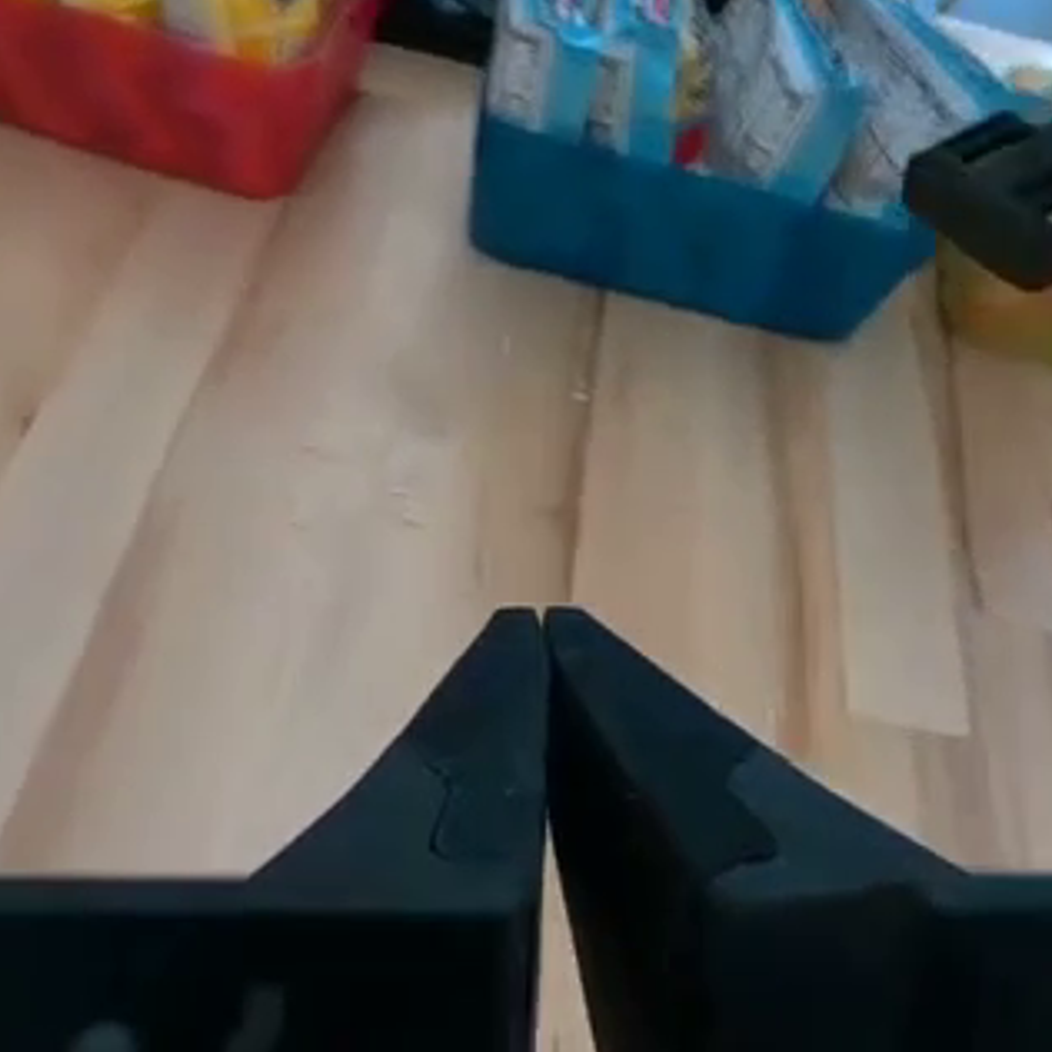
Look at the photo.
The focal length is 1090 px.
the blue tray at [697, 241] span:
16.5cm.
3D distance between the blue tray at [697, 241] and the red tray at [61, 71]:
25.2cm.
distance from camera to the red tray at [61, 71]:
41.3cm.
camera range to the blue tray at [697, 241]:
41.2cm.
